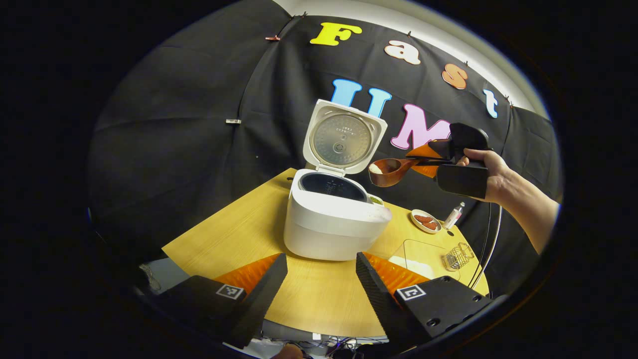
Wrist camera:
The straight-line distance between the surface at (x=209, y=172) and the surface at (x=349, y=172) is thirty-one inches.
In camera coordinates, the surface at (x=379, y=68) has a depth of twenty-five inches.
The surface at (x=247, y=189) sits thirty-eight inches from the camera.
